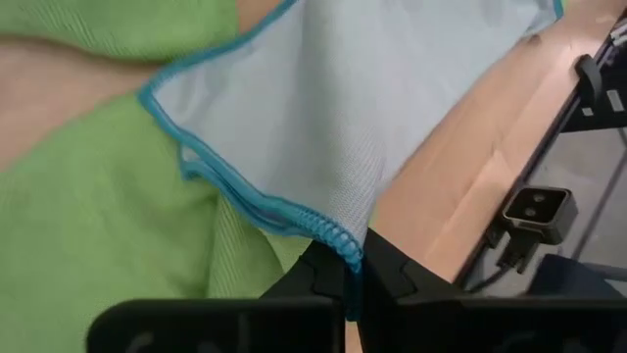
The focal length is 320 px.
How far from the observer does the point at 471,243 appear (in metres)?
0.289

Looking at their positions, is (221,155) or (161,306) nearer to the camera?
(161,306)

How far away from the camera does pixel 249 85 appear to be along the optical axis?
7.11 inches

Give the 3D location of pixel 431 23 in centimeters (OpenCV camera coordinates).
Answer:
(9.5, -12.9, 25.9)

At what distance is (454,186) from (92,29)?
273mm

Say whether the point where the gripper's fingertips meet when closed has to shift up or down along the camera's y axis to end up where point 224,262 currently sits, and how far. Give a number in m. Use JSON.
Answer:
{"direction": "down", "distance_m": 0.022}

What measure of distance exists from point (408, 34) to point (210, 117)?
169mm

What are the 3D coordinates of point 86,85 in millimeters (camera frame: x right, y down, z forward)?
(-116, -47, 159)

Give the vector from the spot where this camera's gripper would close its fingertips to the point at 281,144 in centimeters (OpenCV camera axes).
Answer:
(-2.8, -3.7, 5.3)

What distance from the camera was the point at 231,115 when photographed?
171 millimetres

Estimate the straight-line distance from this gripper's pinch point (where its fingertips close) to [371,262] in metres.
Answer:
0.036

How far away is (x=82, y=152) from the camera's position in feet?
0.474

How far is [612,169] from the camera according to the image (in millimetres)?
2083

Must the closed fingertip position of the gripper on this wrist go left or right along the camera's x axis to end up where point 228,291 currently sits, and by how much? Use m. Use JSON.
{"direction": "left", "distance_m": 0.053}

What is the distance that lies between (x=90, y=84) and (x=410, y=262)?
0.175 meters

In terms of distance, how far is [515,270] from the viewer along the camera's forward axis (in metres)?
0.269

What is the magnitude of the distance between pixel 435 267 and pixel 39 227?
0.867 ft

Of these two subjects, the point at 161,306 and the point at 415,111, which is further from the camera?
the point at 415,111

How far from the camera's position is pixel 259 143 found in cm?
16.7

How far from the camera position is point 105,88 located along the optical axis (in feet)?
0.531

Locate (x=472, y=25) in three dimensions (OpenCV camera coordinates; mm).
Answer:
(139, -138, 280)

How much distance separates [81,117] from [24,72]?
34 millimetres

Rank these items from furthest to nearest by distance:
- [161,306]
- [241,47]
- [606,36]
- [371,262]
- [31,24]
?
1. [606,36]
2. [241,47]
3. [31,24]
4. [371,262]
5. [161,306]

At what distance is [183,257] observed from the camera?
0.154 meters

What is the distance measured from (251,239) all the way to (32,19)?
5.41 inches

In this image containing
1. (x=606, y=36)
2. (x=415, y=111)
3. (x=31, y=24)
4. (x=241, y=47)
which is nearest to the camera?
(x=31, y=24)
